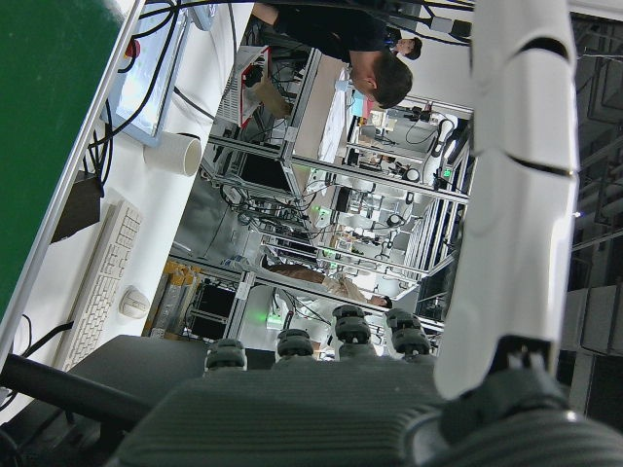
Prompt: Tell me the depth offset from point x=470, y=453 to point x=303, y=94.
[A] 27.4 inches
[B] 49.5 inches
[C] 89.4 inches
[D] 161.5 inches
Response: C

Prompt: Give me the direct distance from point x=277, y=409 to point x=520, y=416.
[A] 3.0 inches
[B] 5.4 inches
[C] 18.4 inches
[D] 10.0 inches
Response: A

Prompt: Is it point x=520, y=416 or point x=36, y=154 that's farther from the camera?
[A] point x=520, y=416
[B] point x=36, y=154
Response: B

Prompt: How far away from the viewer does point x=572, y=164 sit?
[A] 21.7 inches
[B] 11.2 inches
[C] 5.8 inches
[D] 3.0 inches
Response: C

